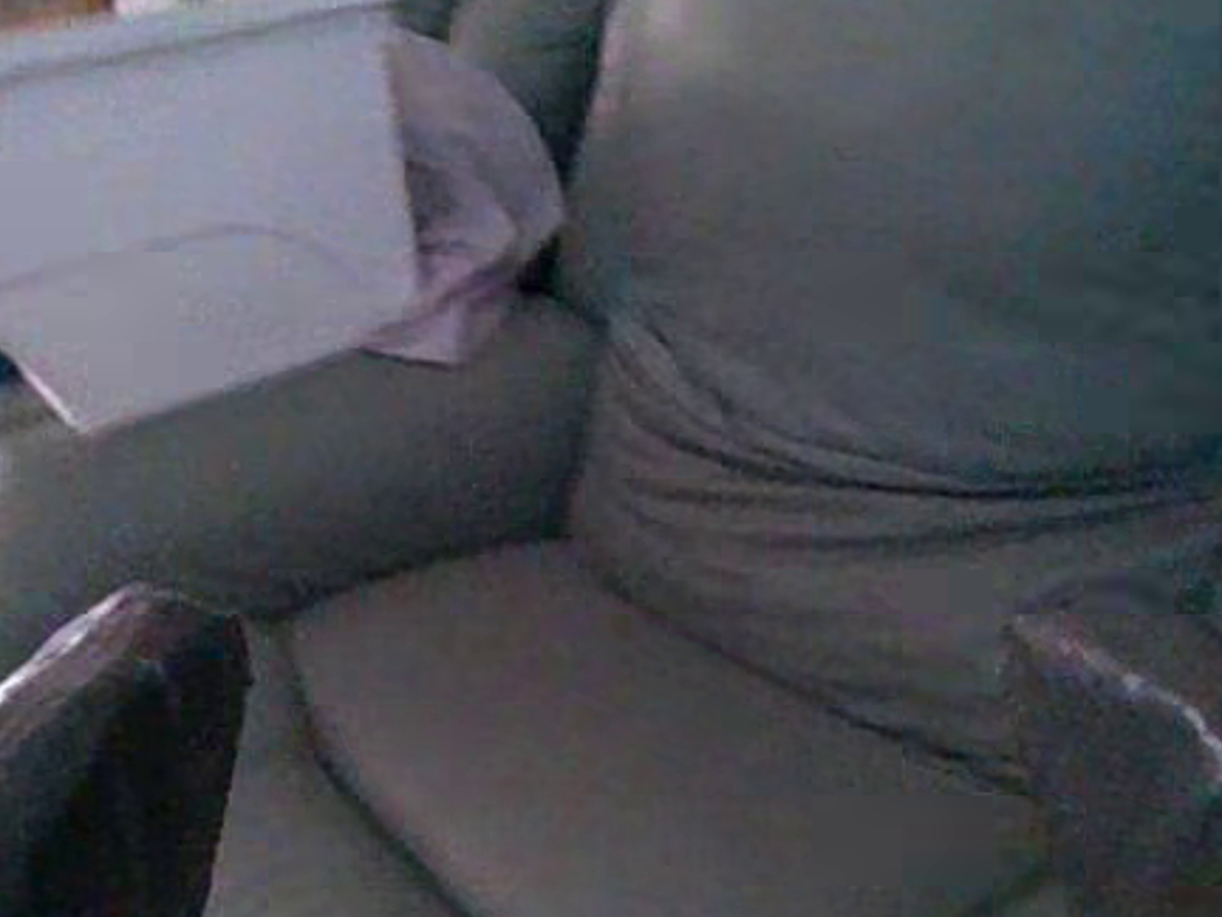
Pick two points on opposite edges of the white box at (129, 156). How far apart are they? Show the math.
True size ≈ 27.5 cm
Edges: (105, 21), (174, 406)
Size in pixels = √((174 - 105)² + (406 - 21)²) = 391 px
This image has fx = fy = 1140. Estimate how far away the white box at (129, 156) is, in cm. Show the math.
Distance = focal length × true size / size in pixels = 1140 × 27.5 / 391 = 80.2 cm
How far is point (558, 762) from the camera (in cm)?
70.7
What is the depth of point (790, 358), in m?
0.73
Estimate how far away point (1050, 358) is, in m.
0.62
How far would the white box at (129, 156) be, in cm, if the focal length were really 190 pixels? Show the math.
Distance = focal length × true size / size in pixels = 190 × 27.5 / 391 = 13.4 cm
